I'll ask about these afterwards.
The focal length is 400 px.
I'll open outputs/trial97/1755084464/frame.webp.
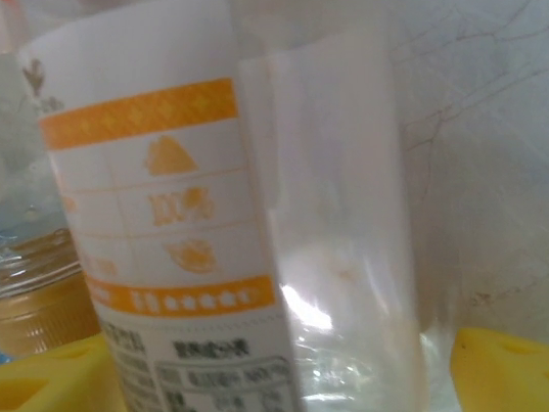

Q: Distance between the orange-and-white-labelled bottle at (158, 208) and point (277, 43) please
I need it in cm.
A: Approximately 5.3 cm
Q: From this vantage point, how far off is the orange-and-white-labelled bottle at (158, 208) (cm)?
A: Approximately 5.9 cm
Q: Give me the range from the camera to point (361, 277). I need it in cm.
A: Approximately 10.0 cm
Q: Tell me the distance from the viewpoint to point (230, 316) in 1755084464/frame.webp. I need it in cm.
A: Approximately 6.2 cm
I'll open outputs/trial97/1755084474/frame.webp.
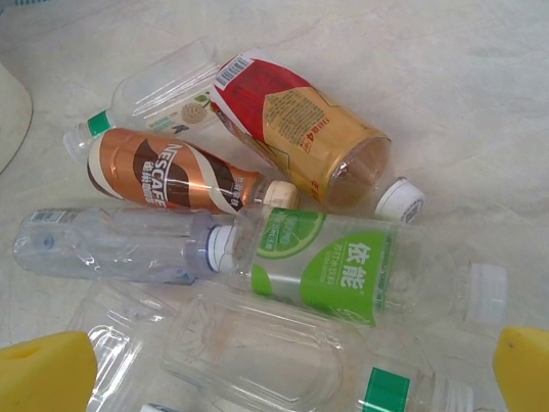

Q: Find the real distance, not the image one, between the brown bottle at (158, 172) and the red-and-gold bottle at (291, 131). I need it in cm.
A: Approximately 10.3 cm
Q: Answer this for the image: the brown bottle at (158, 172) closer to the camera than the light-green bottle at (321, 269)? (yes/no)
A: No
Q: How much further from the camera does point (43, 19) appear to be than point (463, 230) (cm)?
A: Approximately 32.6 cm
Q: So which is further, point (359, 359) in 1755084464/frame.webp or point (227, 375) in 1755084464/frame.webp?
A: Point (359, 359) in 1755084464/frame.webp
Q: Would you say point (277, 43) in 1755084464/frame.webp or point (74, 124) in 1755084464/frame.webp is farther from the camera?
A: Point (277, 43) in 1755084464/frame.webp
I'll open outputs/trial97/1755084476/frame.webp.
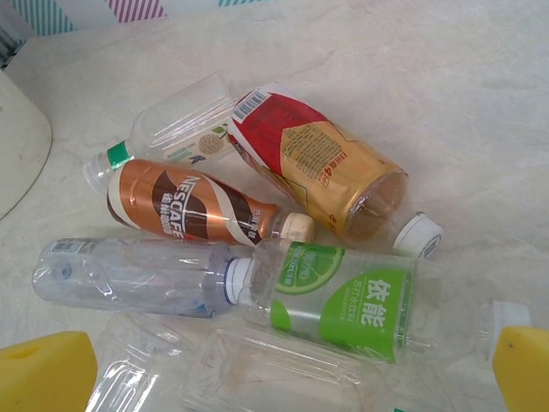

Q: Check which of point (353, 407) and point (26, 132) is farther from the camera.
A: Point (26, 132)
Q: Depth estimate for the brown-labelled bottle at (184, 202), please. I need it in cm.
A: Approximately 30.0 cm
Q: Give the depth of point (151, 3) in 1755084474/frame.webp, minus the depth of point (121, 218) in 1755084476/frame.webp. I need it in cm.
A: 20.0 cm
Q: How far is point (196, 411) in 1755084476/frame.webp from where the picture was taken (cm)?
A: Approximately 27.3 cm
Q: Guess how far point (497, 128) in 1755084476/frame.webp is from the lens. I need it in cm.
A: Approximately 31.5 cm
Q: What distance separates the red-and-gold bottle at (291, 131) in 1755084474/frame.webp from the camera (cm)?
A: Approximately 26.8 cm
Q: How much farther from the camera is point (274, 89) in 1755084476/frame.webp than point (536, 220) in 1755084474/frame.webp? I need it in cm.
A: 6.3 cm
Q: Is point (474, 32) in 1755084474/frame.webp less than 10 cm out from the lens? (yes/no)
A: No
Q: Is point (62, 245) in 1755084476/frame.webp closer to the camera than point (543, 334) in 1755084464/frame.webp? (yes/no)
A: No
